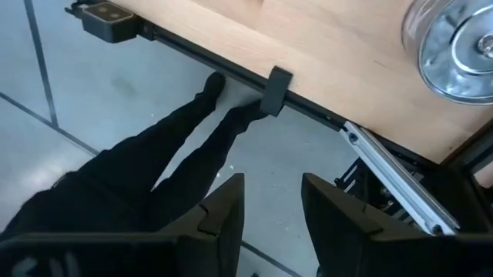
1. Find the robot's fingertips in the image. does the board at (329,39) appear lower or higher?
higher
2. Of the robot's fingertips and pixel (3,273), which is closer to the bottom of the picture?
pixel (3,273)
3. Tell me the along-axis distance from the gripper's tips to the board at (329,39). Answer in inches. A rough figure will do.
7 in
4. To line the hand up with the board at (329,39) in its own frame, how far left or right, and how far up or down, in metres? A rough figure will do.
0.07 m to the right / 0.06 m up
